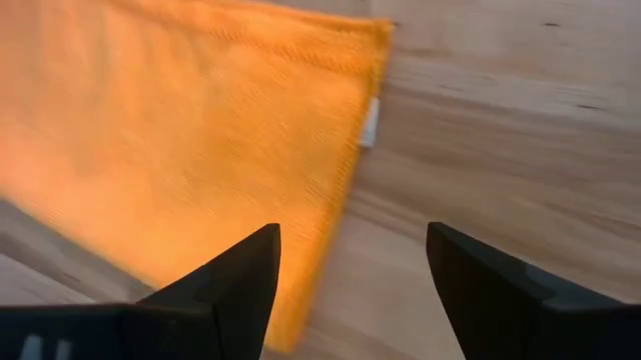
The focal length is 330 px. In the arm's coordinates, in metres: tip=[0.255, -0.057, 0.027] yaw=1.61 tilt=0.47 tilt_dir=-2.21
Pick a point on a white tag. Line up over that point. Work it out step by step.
White tag: pixel (368, 136)
Going straight down, the gripper lands at: (382, 216)
Gap right in the image ≈ -0.008 m
Gap up in the image ≈ 0.035 m
Image right, in the arm's axes = (cos(yaw), sin(yaw)) = (cos(1.61), sin(1.61)) = (-0.039, 0.999)
Image up, in the arm's axes = (-sin(yaw), cos(yaw)) = (-0.999, -0.039)
Move = gap right × image right + gap up × image up = -0.008 × (-0.039, 0.999) + 0.035 × (-0.999, -0.039) = (-0.035, -0.009) m
Goal = tip + move = (0.255, -0.057) + (-0.035, -0.009) = (0.220, -0.066) m
Distance to move = √((-0.035)² + (-0.009)²) = 0.036 m
Already lined up (within 0.02 m)? 0.036 ≥ 0.02, so no
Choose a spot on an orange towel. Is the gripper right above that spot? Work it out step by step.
Orange towel: pixel (183, 104)
Going straight down, the gripper lands at: (382, 216)
Gap right in the image ≈ -0.107 m
Gap up in the image ≈ 0.054 m
Image right, in the arm's axes = (cos(yaw), sin(yaw)) = (cos(1.61), sin(1.61)) = (-0.039, 0.999)
Image up, in the arm's axes = (-sin(yaw), cos(yaw)) = (-0.999, -0.039)
Move = gap right × image right + gap up × image up = -0.107 × (-0.039, 0.999) + 0.054 × (-0.999, -0.039) = (-0.050, -0.109) m
Goal = tip + move = (0.255, -0.057) + (-0.050, -0.109) = (0.205, -0.166) m
Distance to move = √((-0.050)² + (-0.109)²) = 0.120 m
Lined up (within 0.02 m)? 0.120 ≥ 0.02, so no
